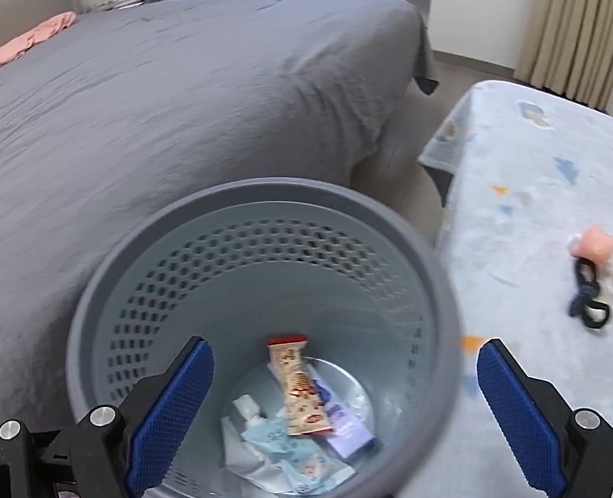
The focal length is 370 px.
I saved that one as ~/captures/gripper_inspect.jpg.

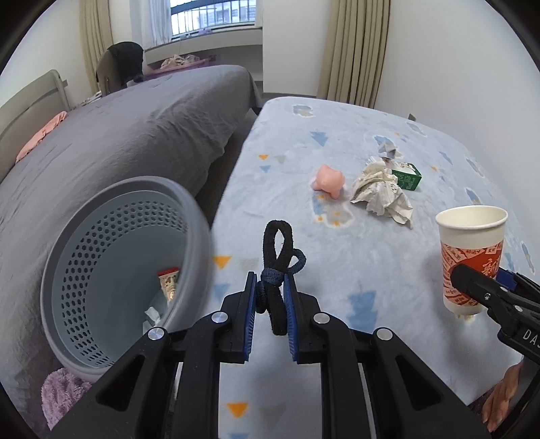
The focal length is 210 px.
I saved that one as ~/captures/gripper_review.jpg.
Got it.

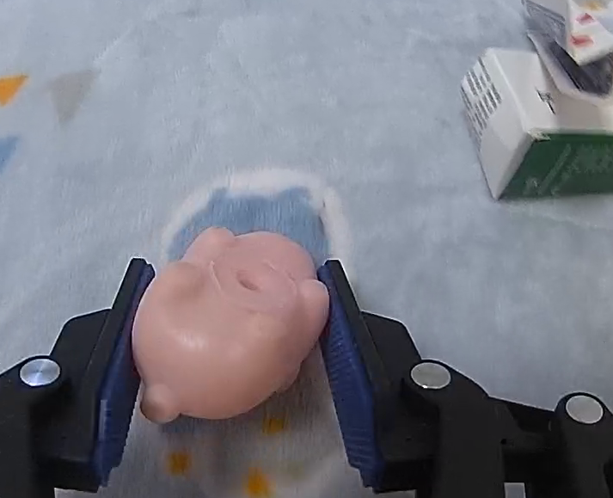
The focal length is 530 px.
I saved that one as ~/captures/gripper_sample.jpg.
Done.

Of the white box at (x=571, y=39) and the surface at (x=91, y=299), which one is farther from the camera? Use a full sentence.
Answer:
Of the surface at (x=91, y=299) and the white box at (x=571, y=39), the camera is farther from the surface at (x=91, y=299).
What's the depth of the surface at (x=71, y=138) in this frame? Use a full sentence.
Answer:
The z-distance from the camera to the surface at (x=71, y=138) is 14.9 cm.
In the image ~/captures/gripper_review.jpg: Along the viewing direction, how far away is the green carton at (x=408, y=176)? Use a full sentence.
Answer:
The picture puts the green carton at (x=408, y=176) at a depth of 24.3 cm.
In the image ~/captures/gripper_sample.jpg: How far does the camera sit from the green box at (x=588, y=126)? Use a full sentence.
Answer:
The z-distance from the camera to the green box at (x=588, y=126) is 13.0 cm.
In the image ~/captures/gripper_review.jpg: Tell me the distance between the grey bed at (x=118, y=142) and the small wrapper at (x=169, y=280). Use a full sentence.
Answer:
Measured in 3D, the distance from the grey bed at (x=118, y=142) to the small wrapper at (x=169, y=280) is 31.6 cm.
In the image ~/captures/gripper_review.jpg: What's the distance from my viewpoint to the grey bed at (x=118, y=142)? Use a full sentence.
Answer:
From where the picture was taken, the grey bed at (x=118, y=142) is about 32.9 cm away.
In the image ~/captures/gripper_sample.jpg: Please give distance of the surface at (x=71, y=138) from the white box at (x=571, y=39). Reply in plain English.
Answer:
Straight-line distance, the surface at (x=71, y=138) to the white box at (x=571, y=39): 14.4 cm.
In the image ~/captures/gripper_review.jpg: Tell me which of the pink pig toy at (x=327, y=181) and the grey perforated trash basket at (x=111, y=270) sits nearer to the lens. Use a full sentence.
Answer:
Of the pink pig toy at (x=327, y=181) and the grey perforated trash basket at (x=111, y=270), the lower depth value goes to the pink pig toy.
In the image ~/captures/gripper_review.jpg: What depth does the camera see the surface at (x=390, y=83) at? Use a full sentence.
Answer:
The distance between the lens and the surface at (x=390, y=83) is 111.8 cm.
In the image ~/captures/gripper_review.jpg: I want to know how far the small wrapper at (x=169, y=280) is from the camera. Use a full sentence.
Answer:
Measured from the camera, the small wrapper at (x=169, y=280) is 36.3 cm away.
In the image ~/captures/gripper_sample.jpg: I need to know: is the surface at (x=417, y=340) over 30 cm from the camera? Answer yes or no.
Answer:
No.
